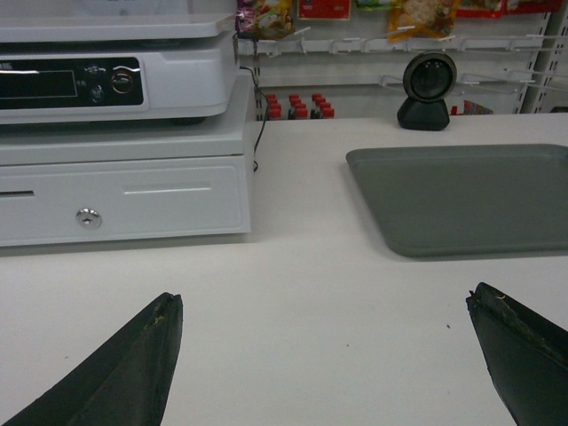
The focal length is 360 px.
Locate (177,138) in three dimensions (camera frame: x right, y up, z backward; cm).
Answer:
(-9.9, 7.1, -31.3)

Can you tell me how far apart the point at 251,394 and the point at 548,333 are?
18.7cm

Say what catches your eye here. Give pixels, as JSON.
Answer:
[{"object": "silver tray", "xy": [470, 194]}]

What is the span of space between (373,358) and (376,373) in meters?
0.01

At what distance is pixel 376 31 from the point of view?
108.2cm

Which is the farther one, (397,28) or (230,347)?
(397,28)

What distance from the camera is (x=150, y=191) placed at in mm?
326

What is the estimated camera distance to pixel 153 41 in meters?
0.30

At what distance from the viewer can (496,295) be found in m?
0.09

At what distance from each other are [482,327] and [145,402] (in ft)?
0.29

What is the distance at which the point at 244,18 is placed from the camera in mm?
1021

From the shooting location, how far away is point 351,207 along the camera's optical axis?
0.43m

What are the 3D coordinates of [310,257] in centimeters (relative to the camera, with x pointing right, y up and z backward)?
(1.9, -3.7, -34.6)

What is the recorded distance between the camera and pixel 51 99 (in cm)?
28.3

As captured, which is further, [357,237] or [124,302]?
[357,237]

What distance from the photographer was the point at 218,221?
34.8 centimetres

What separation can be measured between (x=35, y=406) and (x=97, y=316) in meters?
0.25

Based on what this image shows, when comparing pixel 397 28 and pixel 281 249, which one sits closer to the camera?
pixel 281 249
